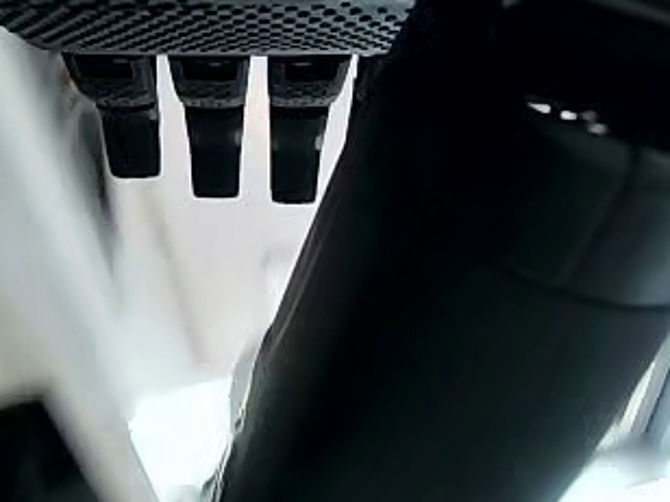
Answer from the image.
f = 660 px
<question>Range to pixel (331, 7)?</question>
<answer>Around 2.9 inches.</answer>
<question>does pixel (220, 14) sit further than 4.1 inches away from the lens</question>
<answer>No.</answer>
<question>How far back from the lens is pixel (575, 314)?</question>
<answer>Around 2.6 inches.</answer>
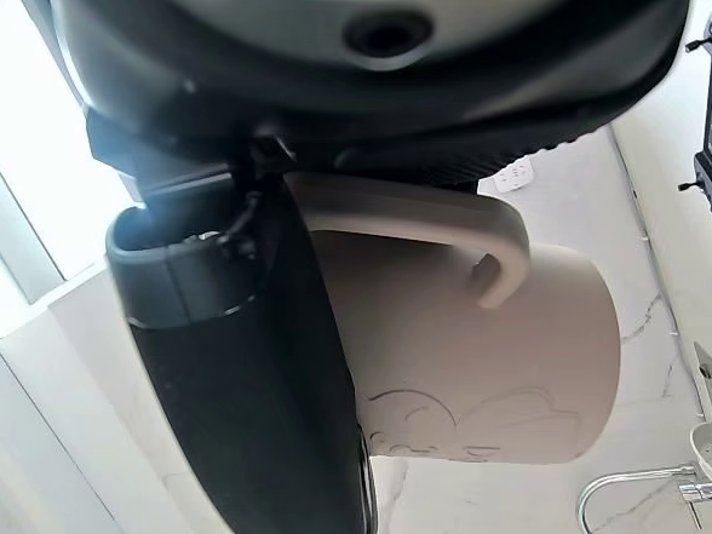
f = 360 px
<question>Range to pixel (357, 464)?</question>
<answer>Around 3.0 inches.</answer>
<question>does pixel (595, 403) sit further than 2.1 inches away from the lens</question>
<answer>Yes.</answer>
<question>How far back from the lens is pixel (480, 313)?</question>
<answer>Around 3.7 inches.</answer>
